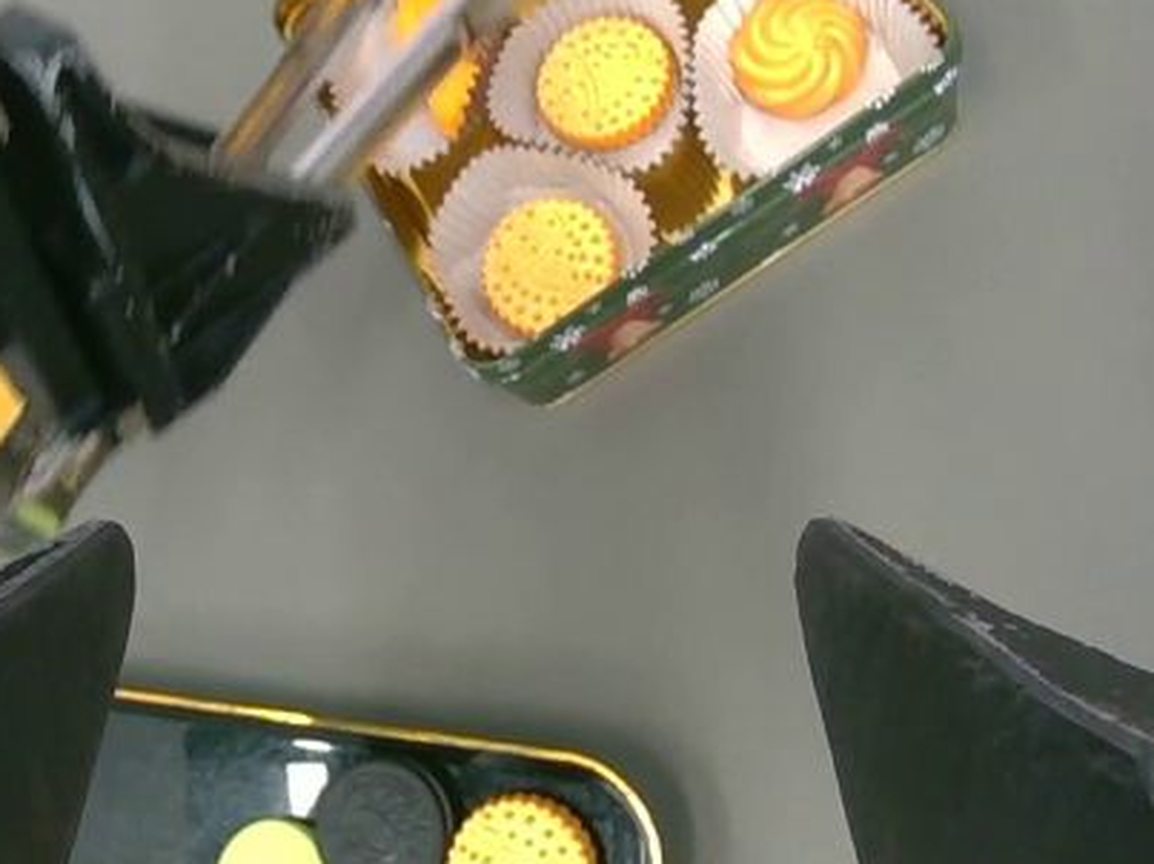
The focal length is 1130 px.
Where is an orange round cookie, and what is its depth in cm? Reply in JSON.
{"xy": [797, 47], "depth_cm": 35.1}
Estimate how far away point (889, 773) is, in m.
0.116
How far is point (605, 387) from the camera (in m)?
0.375
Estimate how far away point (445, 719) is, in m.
0.371
